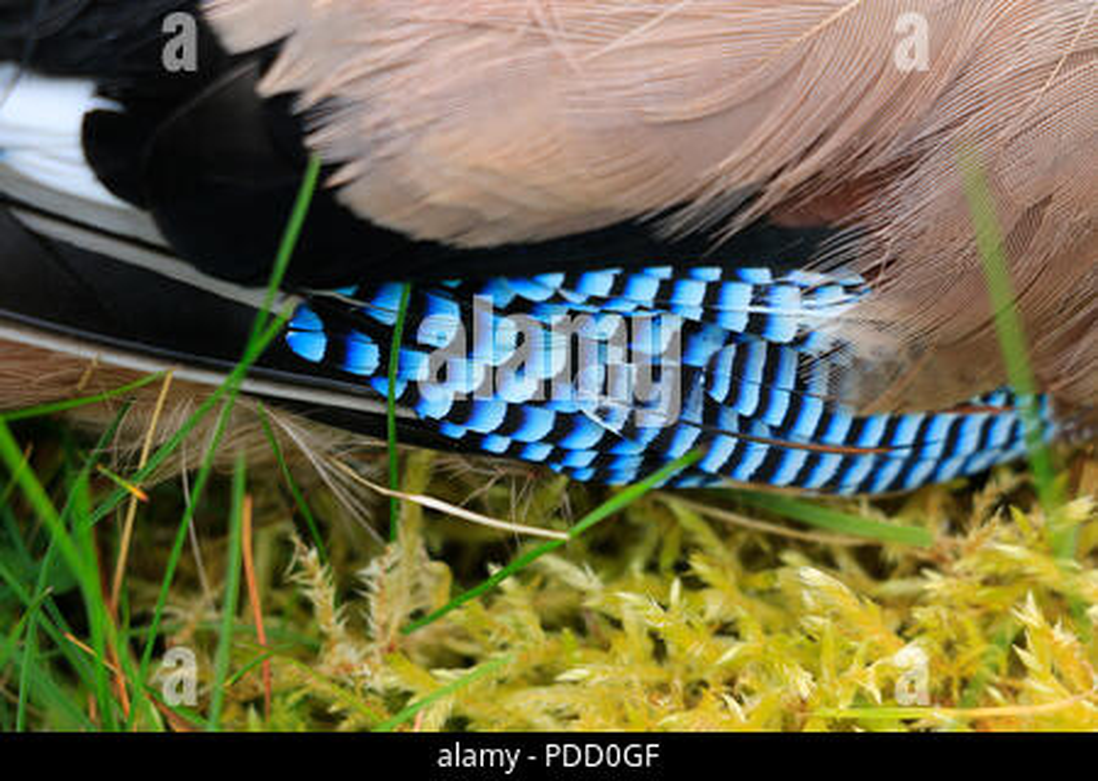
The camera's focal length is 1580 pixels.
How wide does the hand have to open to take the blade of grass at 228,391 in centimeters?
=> 0.2
